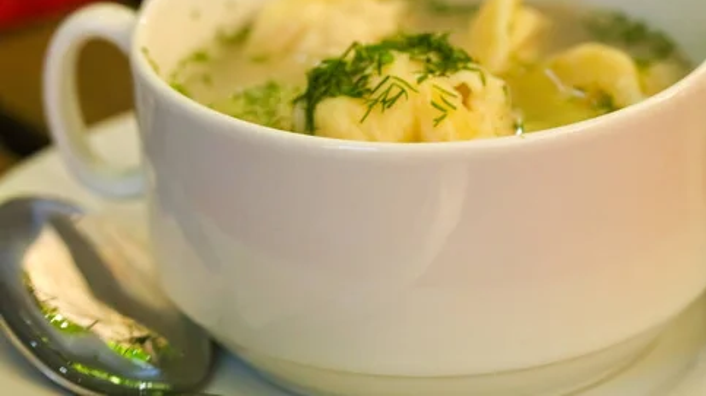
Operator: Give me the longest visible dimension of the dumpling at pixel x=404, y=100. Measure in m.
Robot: 0.037 meters
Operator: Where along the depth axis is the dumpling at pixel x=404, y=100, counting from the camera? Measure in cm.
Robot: 29.6 centimeters
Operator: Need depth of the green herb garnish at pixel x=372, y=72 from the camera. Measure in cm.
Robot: 30.7 centimeters
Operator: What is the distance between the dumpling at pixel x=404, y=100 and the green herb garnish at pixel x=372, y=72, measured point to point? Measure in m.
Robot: 0.014 meters
